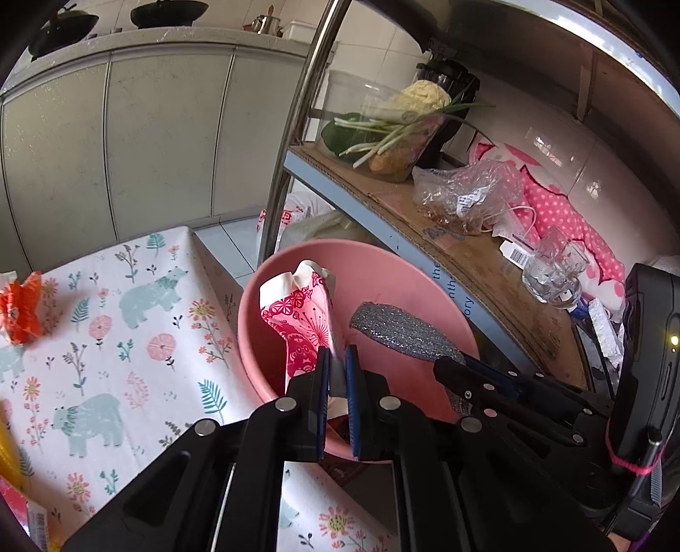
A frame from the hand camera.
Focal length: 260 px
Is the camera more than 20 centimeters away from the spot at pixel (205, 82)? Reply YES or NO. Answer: YES
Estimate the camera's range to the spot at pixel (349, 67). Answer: 68 centimeters
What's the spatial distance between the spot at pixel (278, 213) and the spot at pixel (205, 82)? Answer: 54 centimeters
